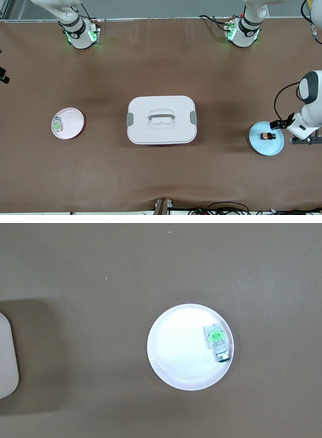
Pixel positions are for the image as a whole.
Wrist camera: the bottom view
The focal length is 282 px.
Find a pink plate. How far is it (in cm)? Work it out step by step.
Pixel: (179, 359)
Endpoints: (146, 347), (233, 347)
Size in pixels = 233 - 146 = 87 px
Real size ~ 18.5 cm
Depth = focal length * real size / size in pixels = 282 * 18.5 / 87 = 60.0 cm
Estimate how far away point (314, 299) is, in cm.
59.3
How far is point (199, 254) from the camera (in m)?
0.592
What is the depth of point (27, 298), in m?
0.614
